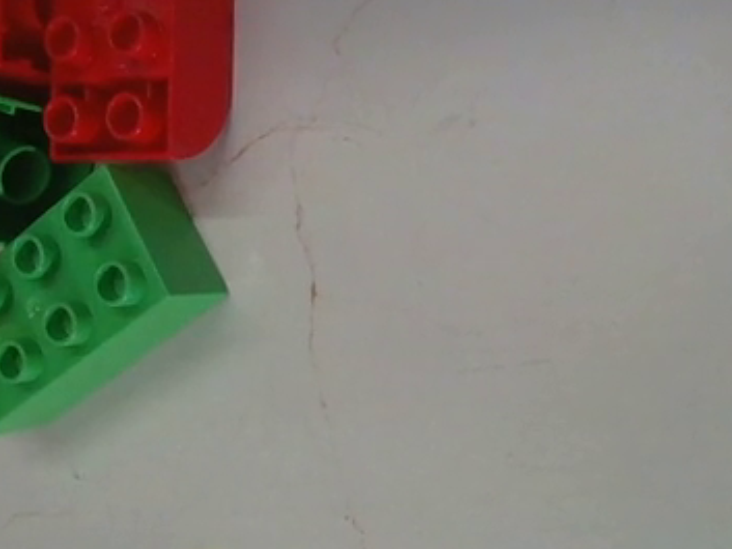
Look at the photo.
Operator: Next: pixel (585, 473) or pixel (117, 512), which is closer to the camera?
Robot: Pixel (585, 473).
Operator: Work out which of pixel (77, 543) and pixel (289, 429) is closer to the camera.
Robot: Pixel (289, 429) is nearer the lens.
Operator: Need depth of the small green studded plastic brick at (65, 305) from the camera.
Robot: The depth is 17.1 cm.
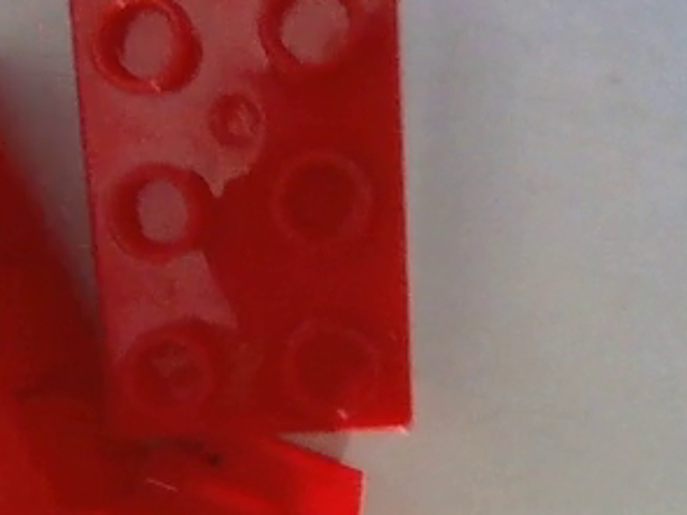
Operator: Next: pixel (196, 192) or pixel (613, 427), which is closer to the camera?
Robot: Pixel (196, 192).
Operator: Work out which of the long red lego at (238, 101) and pixel (601, 299) is closer to the camera.
Robot: The long red lego at (238, 101) is nearer the lens.
Operator: Need depth of pixel (317, 287) from the camera.
Robot: The depth is 8.9 cm.
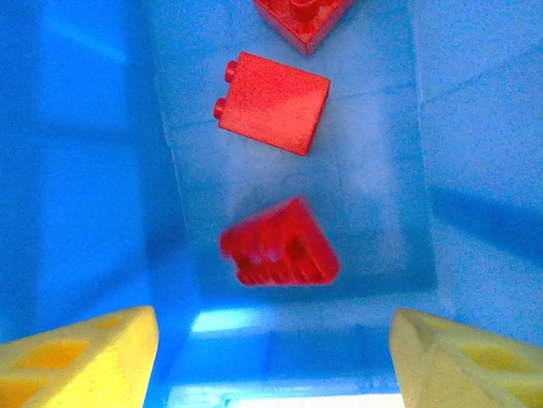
Operator: Next: pixel (395, 123) or the blurred red brick at (280, 244), which is closer to the camera?
Robot: The blurred red brick at (280, 244).
Operator: Work out which of pixel (254, 322) and pixel (22, 17) is closer to the camera.
Robot: Pixel (22, 17) is nearer the lens.
Operator: Need depth of pixel (20, 331) from the camera.
Robot: The depth is 8.1 cm.
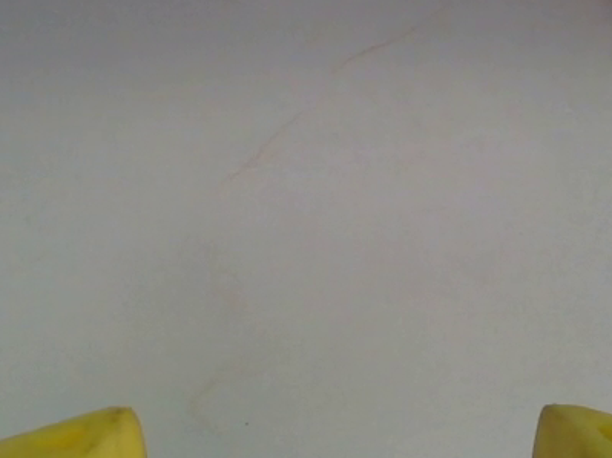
Operator: Need depth of pixel (373, 164) from the camera.
Robot: The depth is 16.7 cm.
